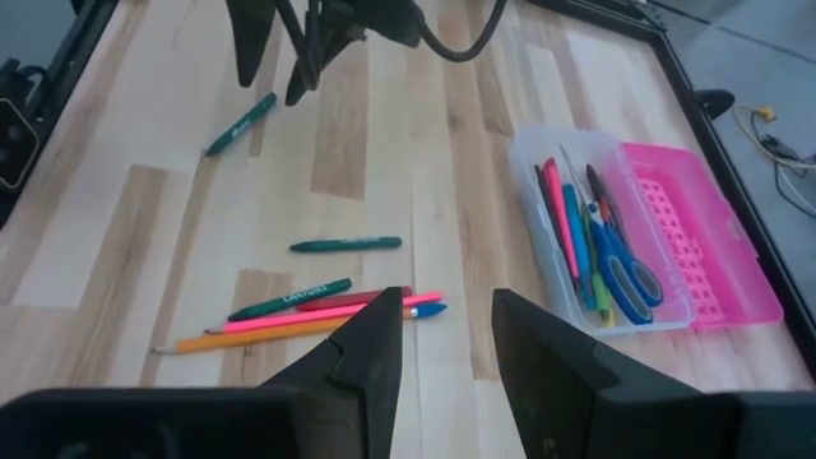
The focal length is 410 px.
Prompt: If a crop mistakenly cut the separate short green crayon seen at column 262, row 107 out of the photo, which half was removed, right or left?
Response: left

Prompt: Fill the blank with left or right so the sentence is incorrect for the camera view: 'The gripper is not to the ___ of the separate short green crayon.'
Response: right

